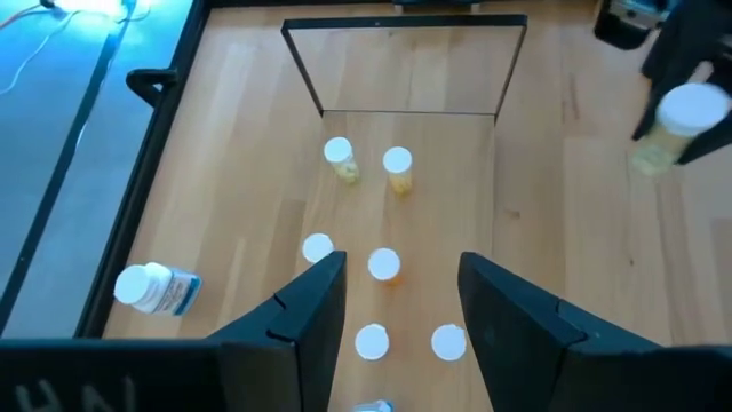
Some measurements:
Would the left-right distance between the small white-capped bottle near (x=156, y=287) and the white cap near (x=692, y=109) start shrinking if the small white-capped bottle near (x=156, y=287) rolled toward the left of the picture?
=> no
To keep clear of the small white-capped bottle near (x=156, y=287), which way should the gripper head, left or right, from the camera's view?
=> right
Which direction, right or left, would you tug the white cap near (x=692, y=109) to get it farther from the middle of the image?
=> right
